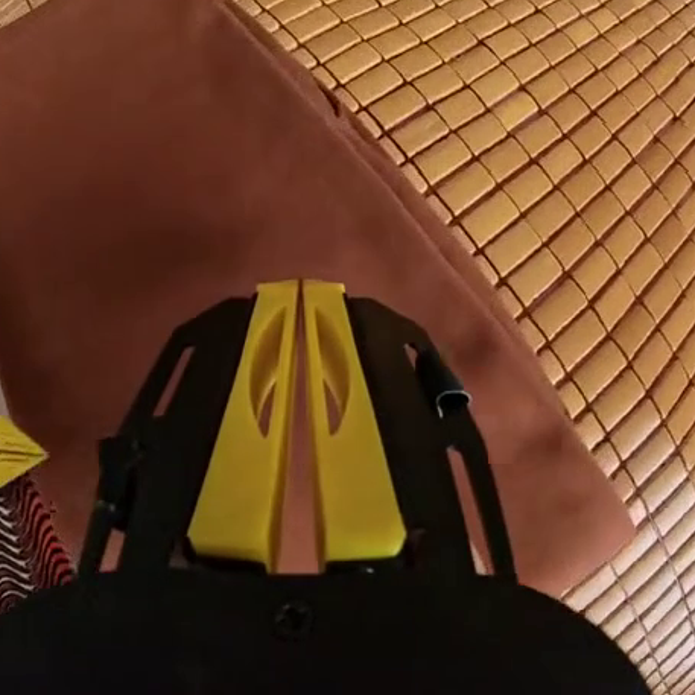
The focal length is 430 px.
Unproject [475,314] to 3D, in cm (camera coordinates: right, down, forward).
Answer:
(6.7, -1.6, 21.9)

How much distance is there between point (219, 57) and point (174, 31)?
1.55 inches

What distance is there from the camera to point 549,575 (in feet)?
0.727

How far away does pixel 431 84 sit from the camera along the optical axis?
0.257 metres

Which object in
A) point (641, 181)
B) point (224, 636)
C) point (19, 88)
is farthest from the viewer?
point (641, 181)

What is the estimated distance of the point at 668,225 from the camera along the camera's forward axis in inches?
10.13

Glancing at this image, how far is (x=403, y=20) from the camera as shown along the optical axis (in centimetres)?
26.2

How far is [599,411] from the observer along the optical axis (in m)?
0.245

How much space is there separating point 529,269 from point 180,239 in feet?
0.681

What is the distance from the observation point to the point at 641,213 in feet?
0.847

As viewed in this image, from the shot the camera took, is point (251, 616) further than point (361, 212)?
No

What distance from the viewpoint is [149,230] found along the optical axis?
0.671 feet

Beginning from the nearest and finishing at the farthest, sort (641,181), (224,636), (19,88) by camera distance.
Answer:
(224,636) → (19,88) → (641,181)

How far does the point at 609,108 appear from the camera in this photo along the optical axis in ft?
0.865

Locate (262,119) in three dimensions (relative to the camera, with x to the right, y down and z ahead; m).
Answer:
(-0.044, -0.122, 0.203)

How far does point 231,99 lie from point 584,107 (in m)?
0.257

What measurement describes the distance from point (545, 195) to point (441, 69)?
0.115 meters

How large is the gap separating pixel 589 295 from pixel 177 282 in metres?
0.248

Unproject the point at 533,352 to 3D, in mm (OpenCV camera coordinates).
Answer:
(108, 5, 237)

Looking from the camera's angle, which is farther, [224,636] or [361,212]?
[361,212]

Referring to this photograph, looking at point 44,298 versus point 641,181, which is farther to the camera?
point 641,181

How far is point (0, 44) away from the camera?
0.178 m

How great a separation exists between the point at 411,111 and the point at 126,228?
0.641ft
